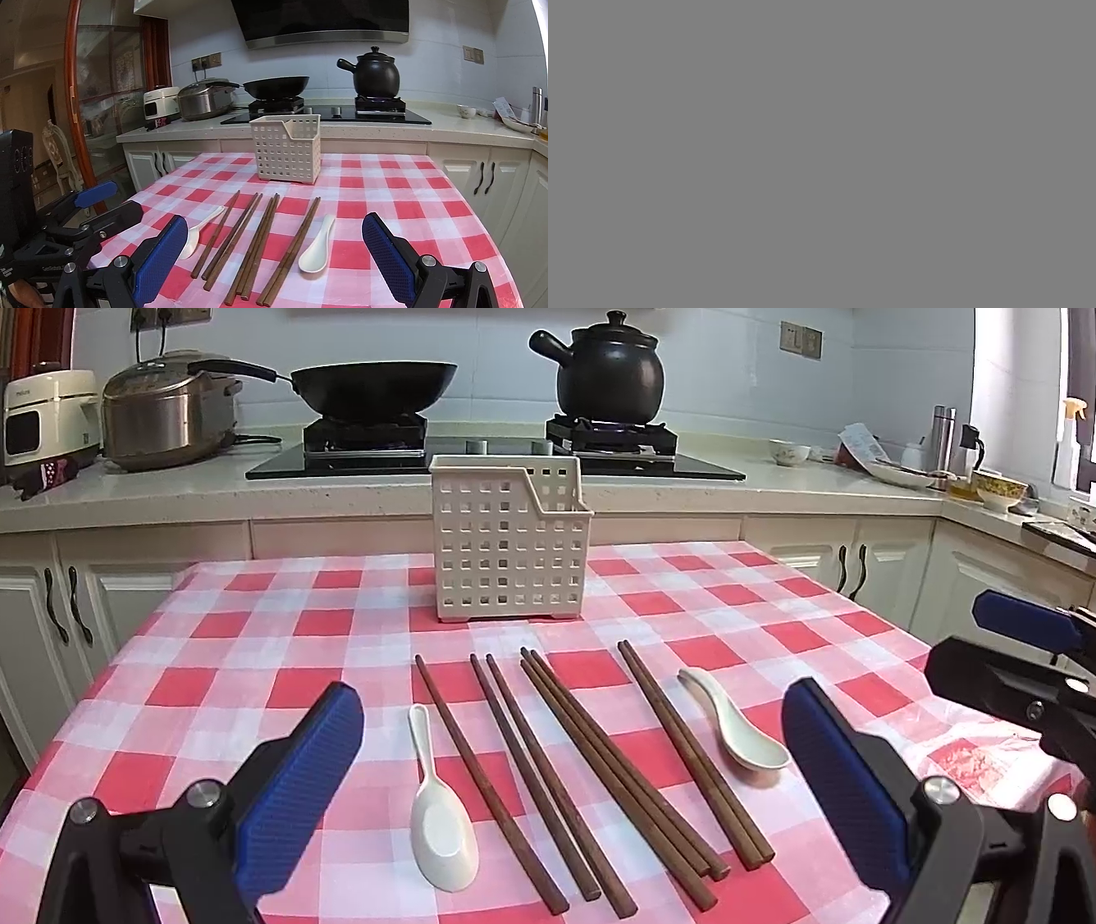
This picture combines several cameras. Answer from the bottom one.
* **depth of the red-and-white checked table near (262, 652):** 370 mm
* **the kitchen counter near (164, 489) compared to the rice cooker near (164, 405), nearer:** the kitchen counter
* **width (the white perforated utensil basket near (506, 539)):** 142 mm
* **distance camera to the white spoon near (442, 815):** 219 mm
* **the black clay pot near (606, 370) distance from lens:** 877 mm
